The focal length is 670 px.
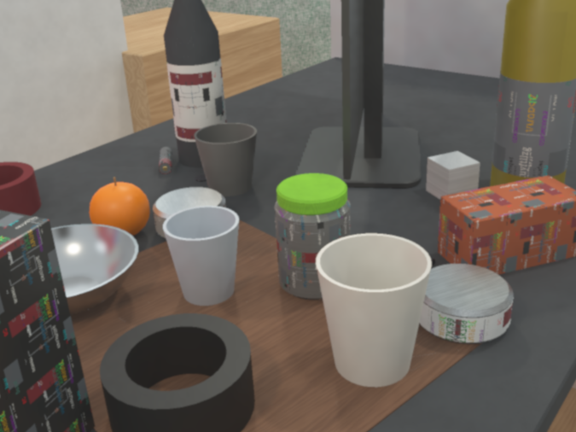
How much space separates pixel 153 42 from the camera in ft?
6.91

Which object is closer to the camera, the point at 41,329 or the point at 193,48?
the point at 41,329

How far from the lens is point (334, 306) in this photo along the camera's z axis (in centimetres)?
51.1

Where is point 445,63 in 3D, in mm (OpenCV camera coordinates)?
(328, -318, 1391)

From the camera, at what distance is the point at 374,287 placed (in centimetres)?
57.5

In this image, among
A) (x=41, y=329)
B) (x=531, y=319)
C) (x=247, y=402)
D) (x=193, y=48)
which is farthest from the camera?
(x=193, y=48)

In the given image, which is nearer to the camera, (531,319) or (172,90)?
(531,319)

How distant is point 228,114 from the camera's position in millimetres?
1197

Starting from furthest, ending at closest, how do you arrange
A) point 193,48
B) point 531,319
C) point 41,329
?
point 193,48, point 531,319, point 41,329

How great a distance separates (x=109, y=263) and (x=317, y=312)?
232 millimetres

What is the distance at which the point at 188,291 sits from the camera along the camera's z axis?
651 millimetres

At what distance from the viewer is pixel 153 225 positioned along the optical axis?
817 millimetres

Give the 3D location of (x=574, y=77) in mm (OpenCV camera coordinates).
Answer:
(323, -156, 750)

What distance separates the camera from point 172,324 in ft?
1.79

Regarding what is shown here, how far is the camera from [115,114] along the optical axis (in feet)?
6.68

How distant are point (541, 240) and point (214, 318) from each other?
13.69 inches

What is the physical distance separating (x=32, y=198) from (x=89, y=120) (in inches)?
45.99

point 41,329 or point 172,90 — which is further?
point 172,90

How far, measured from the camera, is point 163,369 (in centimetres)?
55.5

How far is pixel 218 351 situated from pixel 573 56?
506 millimetres

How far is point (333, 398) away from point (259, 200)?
0.38 m

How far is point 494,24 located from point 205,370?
1.01m

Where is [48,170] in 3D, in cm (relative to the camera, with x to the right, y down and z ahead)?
(-35.5, -6.8, 99.6)
